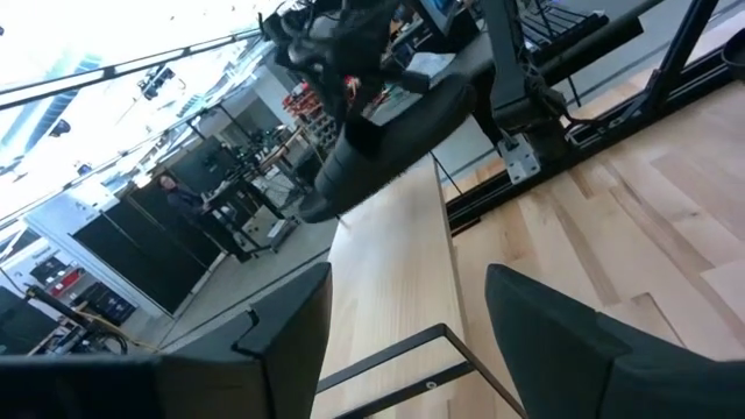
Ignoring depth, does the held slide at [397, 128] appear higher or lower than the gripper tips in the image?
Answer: Higher.
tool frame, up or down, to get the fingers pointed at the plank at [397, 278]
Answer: down
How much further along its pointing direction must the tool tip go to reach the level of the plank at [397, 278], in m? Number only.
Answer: 0.251
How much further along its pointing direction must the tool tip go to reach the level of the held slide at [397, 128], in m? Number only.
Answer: 0.337
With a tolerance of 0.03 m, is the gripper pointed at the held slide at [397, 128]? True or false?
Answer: True.
